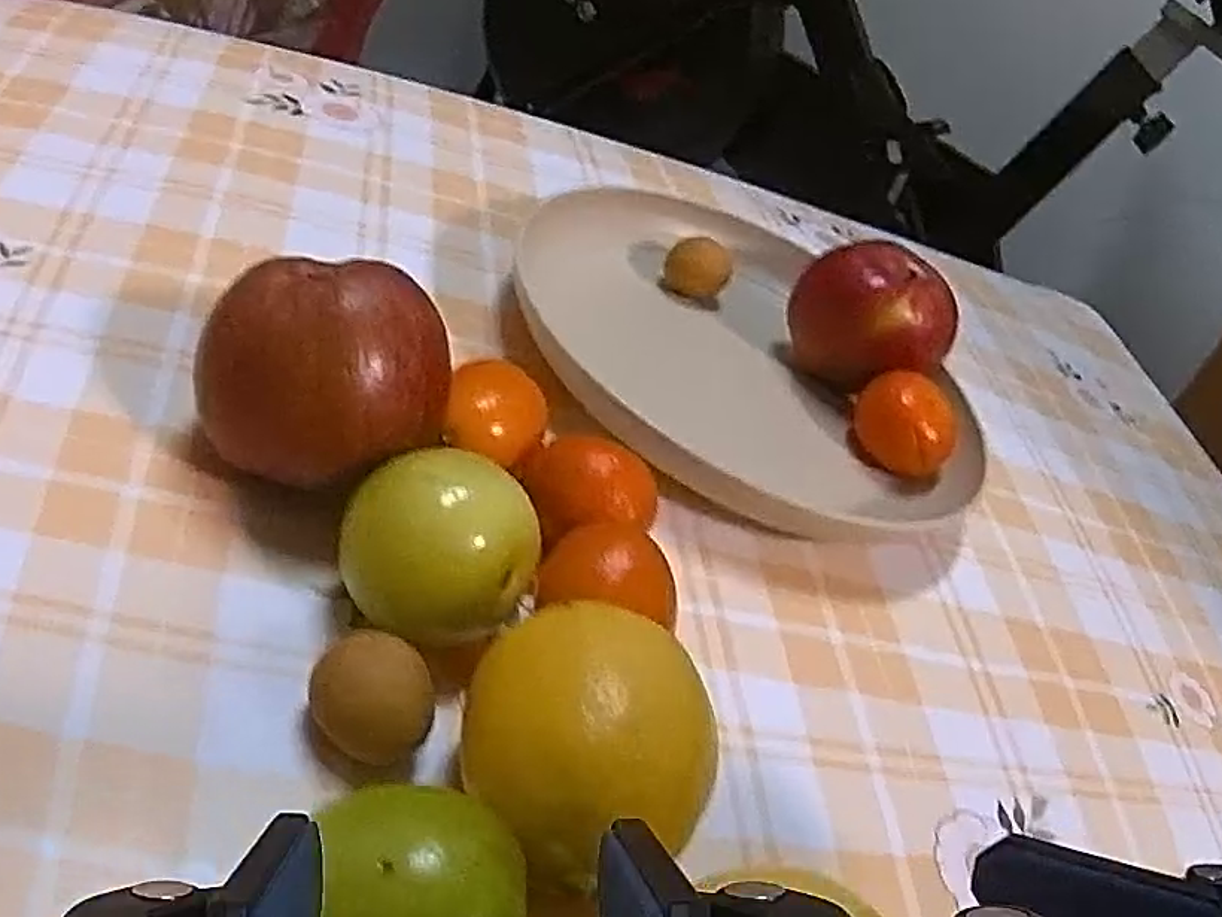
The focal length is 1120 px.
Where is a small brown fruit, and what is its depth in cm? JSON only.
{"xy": [696, 266], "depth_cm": 42.6}
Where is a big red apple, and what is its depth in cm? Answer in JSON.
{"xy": [321, 366], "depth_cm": 26.0}
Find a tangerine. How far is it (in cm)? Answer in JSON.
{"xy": [905, 422], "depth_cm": 38.2}
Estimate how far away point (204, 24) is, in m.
0.883
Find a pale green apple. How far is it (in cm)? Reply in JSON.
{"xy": [437, 540], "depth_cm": 24.9}
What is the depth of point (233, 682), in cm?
25.1
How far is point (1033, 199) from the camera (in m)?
1.113
